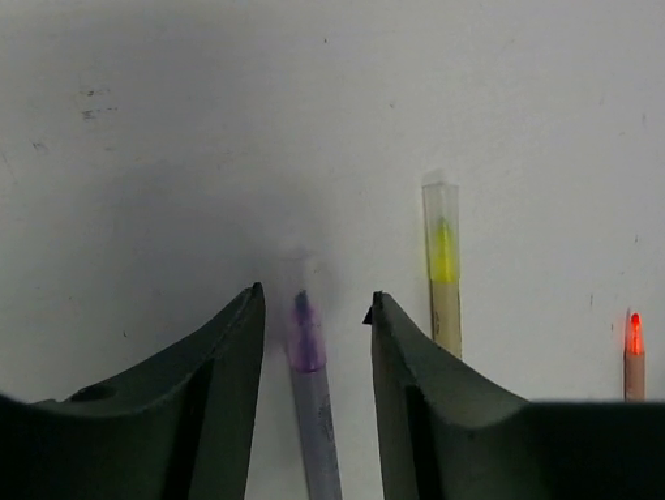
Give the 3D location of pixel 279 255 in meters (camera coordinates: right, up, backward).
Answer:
(-0.017, -0.002, -0.165)

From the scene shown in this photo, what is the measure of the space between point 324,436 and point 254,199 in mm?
89

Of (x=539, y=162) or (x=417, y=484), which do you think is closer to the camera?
(x=417, y=484)

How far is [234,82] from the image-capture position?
0.489 ft

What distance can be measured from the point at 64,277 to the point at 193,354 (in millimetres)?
54

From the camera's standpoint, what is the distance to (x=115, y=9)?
12.8cm

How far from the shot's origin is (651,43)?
0.297 meters

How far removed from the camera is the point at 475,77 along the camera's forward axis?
0.210 metres

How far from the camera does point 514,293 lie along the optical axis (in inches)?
9.59

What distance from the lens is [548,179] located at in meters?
0.250

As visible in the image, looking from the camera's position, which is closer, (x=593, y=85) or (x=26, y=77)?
(x=26, y=77)

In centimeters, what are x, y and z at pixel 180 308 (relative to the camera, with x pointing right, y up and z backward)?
(-4.4, -1.7, -14.8)

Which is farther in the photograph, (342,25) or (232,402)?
(342,25)

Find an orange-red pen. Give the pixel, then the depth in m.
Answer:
(634,355), 0.322 m

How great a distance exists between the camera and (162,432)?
63 mm

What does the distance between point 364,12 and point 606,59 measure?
0.169 m

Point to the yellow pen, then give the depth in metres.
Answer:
(442, 270), 0.209 metres

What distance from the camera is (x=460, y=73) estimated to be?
205 mm

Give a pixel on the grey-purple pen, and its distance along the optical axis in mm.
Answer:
[313,434], 181 mm
